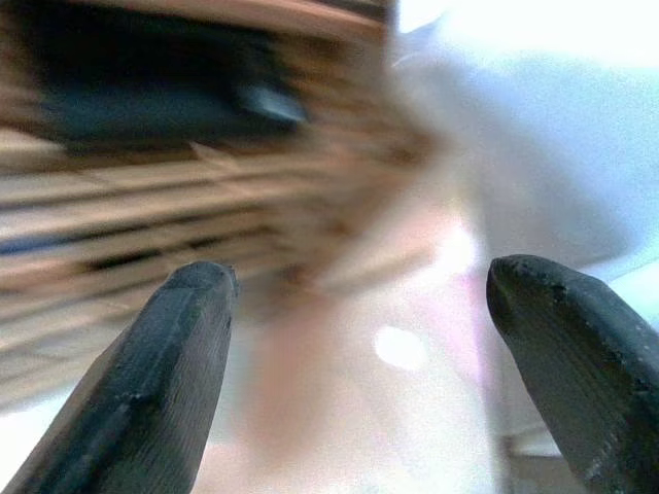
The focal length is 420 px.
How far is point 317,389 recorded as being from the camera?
2.656 feet

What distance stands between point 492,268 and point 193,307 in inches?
2.66

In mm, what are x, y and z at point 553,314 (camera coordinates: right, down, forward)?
(41, 13, 74)

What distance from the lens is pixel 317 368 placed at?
0.828 meters

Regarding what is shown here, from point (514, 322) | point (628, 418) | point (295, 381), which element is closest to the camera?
point (628, 418)

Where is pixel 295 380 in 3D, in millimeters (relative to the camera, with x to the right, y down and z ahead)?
(-63, 271, 803)

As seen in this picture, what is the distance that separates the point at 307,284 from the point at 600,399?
31.93 inches

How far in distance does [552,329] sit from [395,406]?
848mm

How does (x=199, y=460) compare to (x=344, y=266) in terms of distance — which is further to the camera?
(x=344, y=266)

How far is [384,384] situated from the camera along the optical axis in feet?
2.837

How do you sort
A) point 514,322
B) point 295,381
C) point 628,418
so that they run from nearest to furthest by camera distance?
point 628,418 < point 514,322 < point 295,381

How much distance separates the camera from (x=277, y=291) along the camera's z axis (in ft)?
2.808

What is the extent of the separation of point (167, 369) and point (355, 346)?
33.53 inches

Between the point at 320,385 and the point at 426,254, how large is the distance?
33.9 centimetres

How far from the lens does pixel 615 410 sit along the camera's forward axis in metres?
0.061

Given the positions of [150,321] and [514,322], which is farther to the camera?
[514,322]

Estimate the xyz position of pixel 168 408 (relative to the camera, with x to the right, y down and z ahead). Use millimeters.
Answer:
(-23, 25, 60)

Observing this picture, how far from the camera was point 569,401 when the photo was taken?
2.79 inches

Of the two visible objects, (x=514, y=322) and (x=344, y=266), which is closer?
(x=514, y=322)

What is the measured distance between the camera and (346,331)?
890 millimetres

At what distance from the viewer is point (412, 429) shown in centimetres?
83.9

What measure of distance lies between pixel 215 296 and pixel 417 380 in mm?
904

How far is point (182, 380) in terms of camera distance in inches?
2.53
